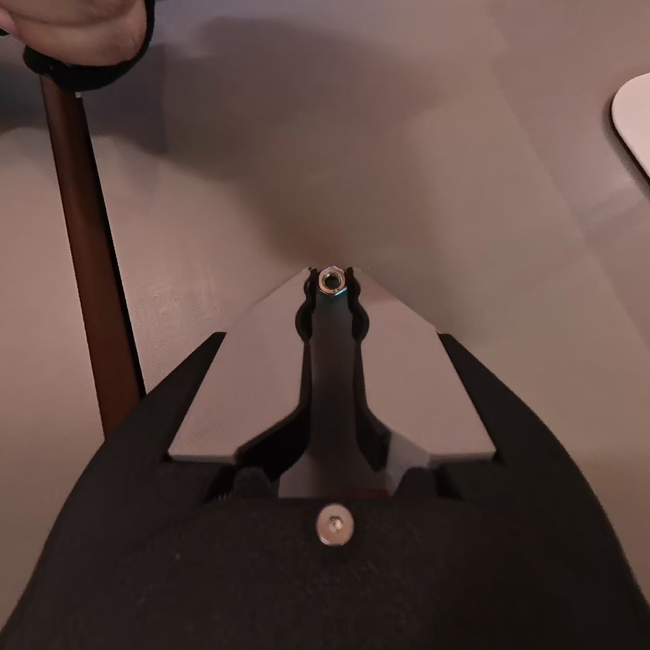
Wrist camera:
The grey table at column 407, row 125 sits 17.0 centimeters from the camera.
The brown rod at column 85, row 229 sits 16.5 centimeters from the camera.
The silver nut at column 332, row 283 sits 15.4 centimeters from the camera.
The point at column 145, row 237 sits 16.3 centimeters from the camera.
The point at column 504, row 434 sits 6.8 centimeters from the camera.
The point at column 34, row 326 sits 15.6 centimeters from the camera.
